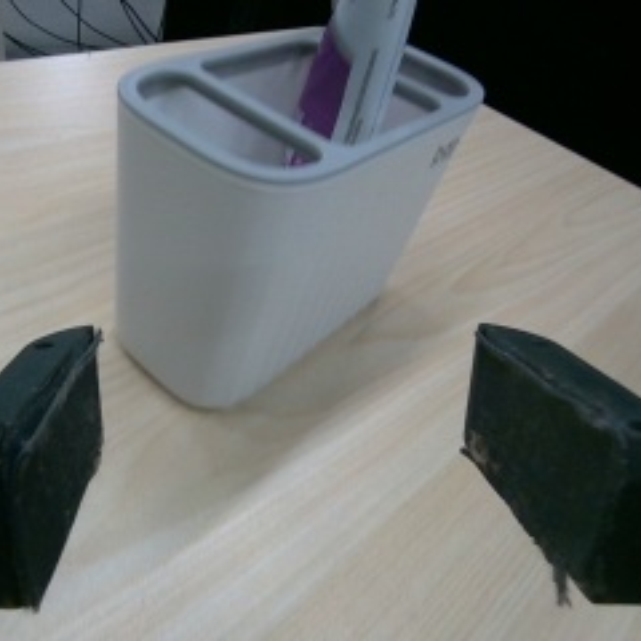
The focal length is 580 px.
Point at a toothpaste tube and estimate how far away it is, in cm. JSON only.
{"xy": [348, 86], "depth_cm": 21.4}
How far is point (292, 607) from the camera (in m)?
0.19
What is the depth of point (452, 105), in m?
0.22
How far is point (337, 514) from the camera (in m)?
0.21
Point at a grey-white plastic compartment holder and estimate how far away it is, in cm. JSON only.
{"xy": [263, 241], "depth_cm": 17.8}
